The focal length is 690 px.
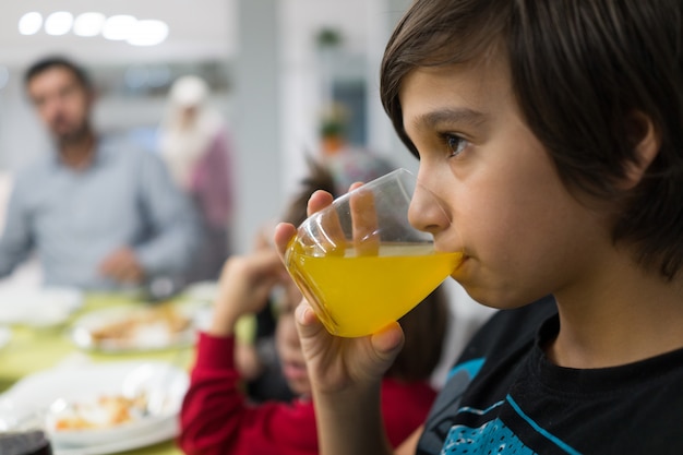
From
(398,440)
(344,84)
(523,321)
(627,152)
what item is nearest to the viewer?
(627,152)

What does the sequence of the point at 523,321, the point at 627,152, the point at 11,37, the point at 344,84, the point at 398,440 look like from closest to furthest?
the point at 627,152
the point at 523,321
the point at 398,440
the point at 11,37
the point at 344,84

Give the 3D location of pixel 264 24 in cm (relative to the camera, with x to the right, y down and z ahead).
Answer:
(-33, -86, 291)

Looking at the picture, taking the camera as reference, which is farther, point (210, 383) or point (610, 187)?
point (210, 383)

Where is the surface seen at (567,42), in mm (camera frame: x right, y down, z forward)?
(193, -158, 585)

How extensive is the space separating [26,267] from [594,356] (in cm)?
280

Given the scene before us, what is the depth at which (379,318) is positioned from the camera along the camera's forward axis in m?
0.77

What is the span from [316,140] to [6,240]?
3.46 metres

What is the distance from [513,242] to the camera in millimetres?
646

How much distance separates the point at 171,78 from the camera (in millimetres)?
3373

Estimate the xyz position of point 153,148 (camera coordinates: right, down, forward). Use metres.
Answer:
(-0.88, -0.37, 3.21)

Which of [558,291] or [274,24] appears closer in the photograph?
[558,291]

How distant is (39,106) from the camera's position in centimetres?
305

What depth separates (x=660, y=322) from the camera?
65cm

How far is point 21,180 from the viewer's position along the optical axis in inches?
116

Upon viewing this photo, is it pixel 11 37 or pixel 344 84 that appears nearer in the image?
pixel 11 37

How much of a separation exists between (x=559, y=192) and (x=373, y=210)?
0.22 metres

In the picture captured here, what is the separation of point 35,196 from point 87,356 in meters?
1.43

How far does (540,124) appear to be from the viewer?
608 millimetres

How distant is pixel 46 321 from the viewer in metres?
2.01

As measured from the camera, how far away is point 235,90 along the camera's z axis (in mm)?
3023

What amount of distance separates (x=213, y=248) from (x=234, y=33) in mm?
1006

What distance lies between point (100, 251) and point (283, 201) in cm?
81
